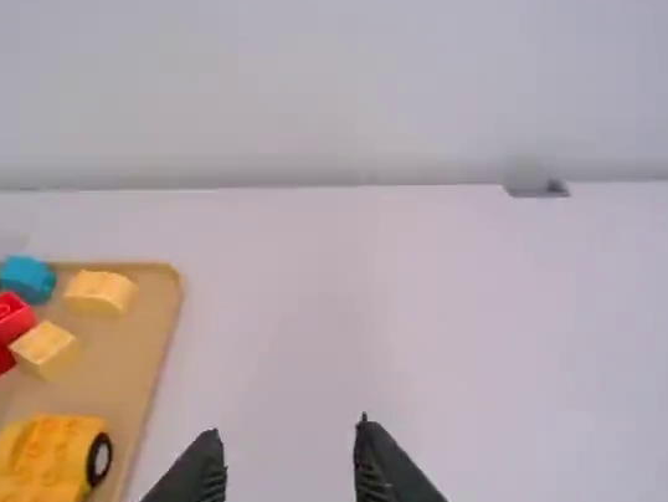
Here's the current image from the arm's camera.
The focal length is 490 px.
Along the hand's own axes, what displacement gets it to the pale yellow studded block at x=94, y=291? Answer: Left by 156 mm, then down by 108 mm, then forward by 272 mm
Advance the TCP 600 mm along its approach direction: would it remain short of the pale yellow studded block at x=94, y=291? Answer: Nope
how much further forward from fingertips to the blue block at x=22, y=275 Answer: About 286 mm
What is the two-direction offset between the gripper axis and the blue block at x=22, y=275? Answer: Left by 219 mm, then down by 100 mm
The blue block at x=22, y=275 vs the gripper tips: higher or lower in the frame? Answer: Higher
